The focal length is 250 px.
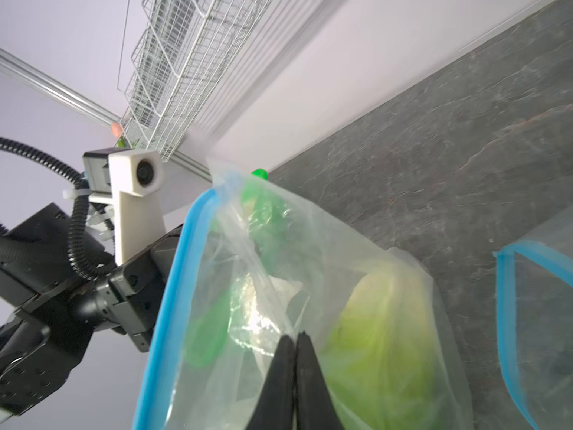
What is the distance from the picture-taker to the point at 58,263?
198 mm

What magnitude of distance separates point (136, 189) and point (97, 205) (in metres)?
0.040

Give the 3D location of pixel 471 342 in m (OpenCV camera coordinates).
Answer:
(0.168, 0.108, 0.224)

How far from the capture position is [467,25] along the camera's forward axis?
1.157 ft

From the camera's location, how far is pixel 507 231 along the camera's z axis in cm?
23.6

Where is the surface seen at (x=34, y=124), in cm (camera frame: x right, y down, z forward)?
(-67.4, -22.7, 67.8)

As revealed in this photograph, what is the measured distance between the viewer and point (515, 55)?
296 mm

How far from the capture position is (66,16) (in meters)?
0.514

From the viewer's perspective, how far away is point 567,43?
25.7cm

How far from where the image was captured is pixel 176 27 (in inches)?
18.07

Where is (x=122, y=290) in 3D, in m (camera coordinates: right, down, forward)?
(-0.107, 0.046, 0.167)

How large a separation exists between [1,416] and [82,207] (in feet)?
0.511

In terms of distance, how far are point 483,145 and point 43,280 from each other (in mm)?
441

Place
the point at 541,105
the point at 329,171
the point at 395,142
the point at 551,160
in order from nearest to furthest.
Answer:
1. the point at 551,160
2. the point at 541,105
3. the point at 395,142
4. the point at 329,171

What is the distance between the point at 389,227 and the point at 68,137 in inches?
34.36

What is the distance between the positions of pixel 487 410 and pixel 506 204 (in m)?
0.173

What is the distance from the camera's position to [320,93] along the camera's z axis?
1.709 ft

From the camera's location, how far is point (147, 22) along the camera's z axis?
0.472 m

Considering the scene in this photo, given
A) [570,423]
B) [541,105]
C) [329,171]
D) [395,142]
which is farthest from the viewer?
[329,171]

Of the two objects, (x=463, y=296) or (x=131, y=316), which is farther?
(x=463, y=296)

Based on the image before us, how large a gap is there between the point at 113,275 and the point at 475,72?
462mm

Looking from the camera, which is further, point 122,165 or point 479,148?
point 479,148

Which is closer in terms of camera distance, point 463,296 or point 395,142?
point 463,296
